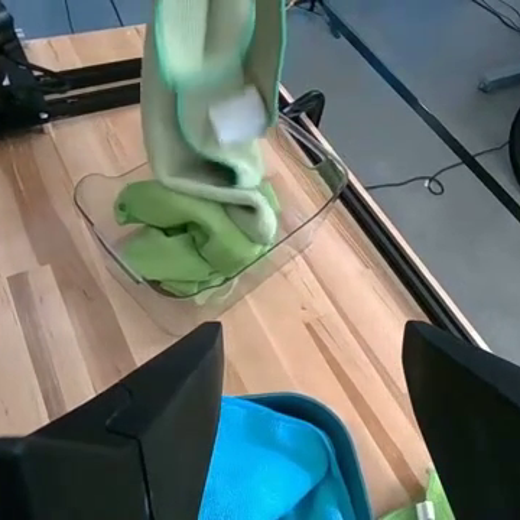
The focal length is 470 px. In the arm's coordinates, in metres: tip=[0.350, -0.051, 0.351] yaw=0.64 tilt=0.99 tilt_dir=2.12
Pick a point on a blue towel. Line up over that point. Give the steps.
Blue towel: pixel (275, 478)
Going straight down, the gripper lands at: (242, 503)
Gap right in the image: about 0.022 m
Gap up in the image: about 0.018 m
Image right, in the arm's axes = (cos(yaw), sin(yaw)) = (cos(0.64), sin(0.64)) = (0.802, 0.597)
Image up, in the arm's axes = (-sin(yaw), cos(yaw)) = (-0.597, 0.802)
Move = gap right * image right + gap up * image up = 0.022 * (0.802, 0.597) + 0.018 * (-0.597, 0.802) = (0.007, 0.028) m
New position = tip + move = (0.350, -0.051) + (0.007, 0.028) = (0.357, -0.023) m
Distance to move = sqrt(0.007^2 + 0.028^2) = 0.029 m
Lined up before moving (within 0.02 m)? 0.029 >= 0.02, so no
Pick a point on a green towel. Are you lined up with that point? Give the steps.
Green towel: pixel (191, 250)
Going straight down, the gripper lands at: (242, 503)
Gap right in the image: about -0.056 m
Gap up in the image: about 0.218 m
Image right, in the arm's axes = (cos(yaw), sin(yaw)) = (cos(0.64), sin(0.64)) = (0.802, 0.597)
Image up, in the arm's axes = (-sin(yaw), cos(yaw)) = (-0.597, 0.802)
Move = gap right * image right + gap up * image up = -0.056 * (0.802, 0.597) + 0.218 * (-0.597, 0.802) = (-0.175, 0.141) m
New position = tip + move = (0.350, -0.051) + (-0.175, 0.141) = (0.175, 0.090) m
Distance to move = sqrt((-0.175)^2 + 0.141^2) = 0.225 m
Lined up (within 0.02 m)? 0.225 >= 0.02, so no
